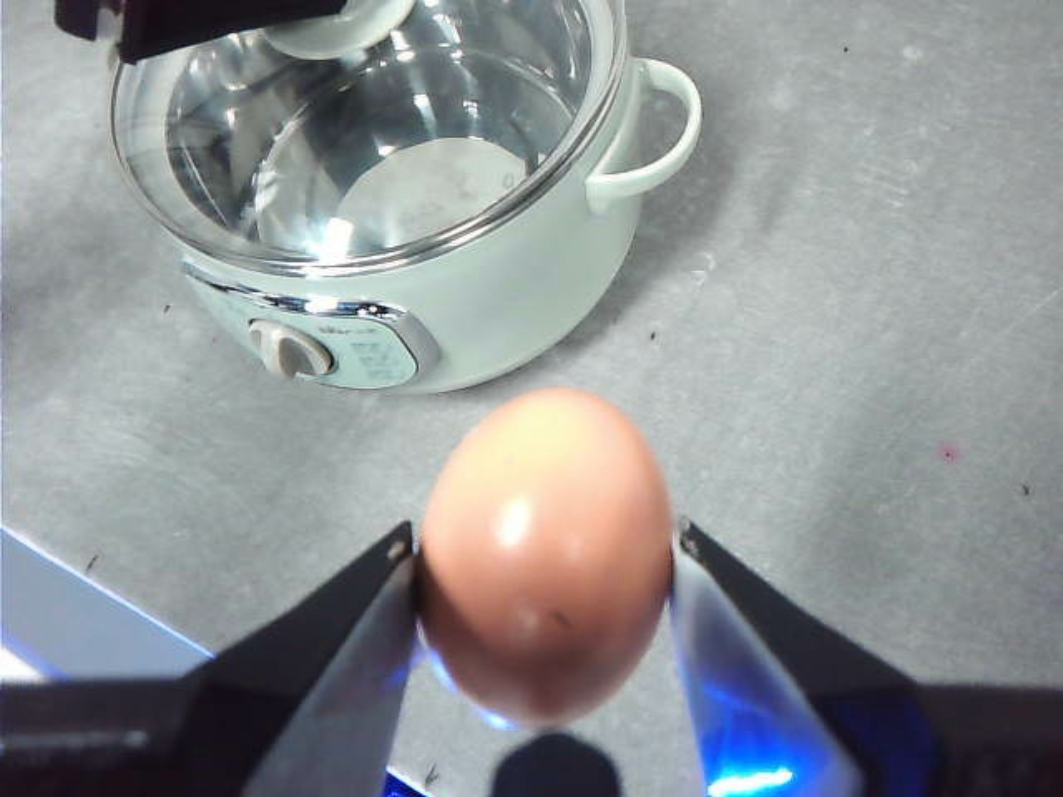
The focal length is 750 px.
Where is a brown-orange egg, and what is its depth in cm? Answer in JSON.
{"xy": [547, 517], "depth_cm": 10.9}
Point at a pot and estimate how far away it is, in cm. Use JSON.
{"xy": [500, 283], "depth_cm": 32.7}
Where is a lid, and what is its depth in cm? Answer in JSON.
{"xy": [384, 150], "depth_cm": 47.7}
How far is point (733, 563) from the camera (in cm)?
11.4
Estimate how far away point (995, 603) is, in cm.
34.6
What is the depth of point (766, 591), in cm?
10.4
